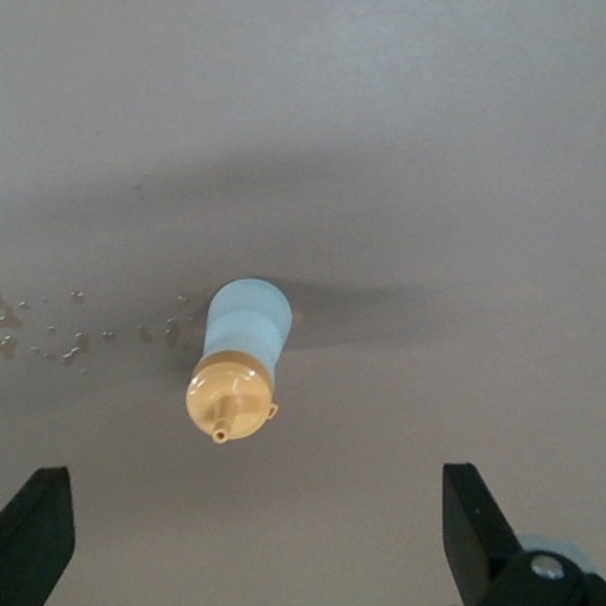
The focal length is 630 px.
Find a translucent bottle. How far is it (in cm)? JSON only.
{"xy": [229, 405], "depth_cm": 38.5}
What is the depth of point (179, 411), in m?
0.568
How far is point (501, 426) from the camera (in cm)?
56.9
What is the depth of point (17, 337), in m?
0.553
